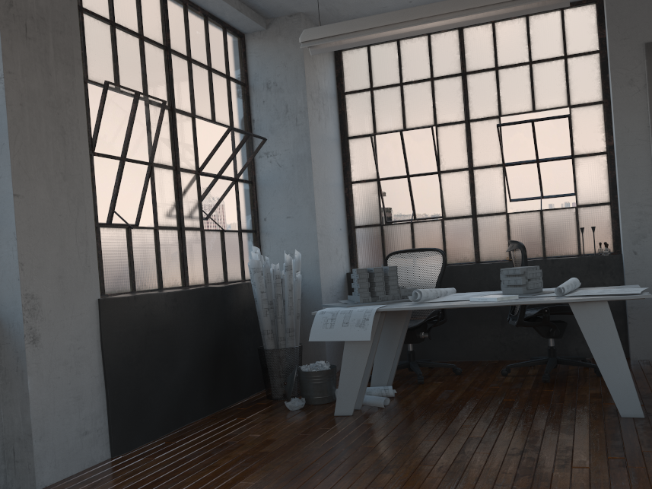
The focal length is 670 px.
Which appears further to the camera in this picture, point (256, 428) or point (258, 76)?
point (258, 76)

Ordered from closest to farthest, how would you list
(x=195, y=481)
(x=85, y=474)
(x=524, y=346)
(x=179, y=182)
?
1. (x=195, y=481)
2. (x=85, y=474)
3. (x=179, y=182)
4. (x=524, y=346)

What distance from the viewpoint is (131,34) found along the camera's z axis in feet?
15.6

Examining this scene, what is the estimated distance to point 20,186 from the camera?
3389 millimetres

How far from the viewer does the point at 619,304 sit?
5753 millimetres

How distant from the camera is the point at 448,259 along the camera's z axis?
21.2 feet

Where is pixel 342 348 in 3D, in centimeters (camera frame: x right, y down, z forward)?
(16, 100, 641)

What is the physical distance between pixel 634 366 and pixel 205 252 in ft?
11.6

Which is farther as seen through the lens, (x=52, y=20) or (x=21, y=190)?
(x=52, y=20)

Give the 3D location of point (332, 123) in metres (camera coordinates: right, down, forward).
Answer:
(0.06, -1.18, 6.63)

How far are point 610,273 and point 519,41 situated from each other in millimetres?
2273

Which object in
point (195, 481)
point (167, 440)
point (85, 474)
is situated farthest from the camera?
point (167, 440)

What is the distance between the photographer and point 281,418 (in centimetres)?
445

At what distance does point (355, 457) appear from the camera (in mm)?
3422

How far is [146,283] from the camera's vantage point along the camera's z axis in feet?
15.3

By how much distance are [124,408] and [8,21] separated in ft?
7.04

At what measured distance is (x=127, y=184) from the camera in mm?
4665

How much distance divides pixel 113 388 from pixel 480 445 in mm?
2064

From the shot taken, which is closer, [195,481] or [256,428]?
[195,481]

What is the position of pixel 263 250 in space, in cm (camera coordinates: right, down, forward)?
(-57, 6, 624)

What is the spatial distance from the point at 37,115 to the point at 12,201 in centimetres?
50

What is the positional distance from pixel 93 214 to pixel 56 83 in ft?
2.38

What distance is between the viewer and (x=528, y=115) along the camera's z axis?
30.6 metres
